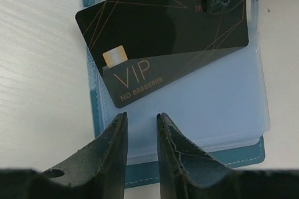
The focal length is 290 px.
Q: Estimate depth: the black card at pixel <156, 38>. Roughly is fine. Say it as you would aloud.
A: fourteen centimetres
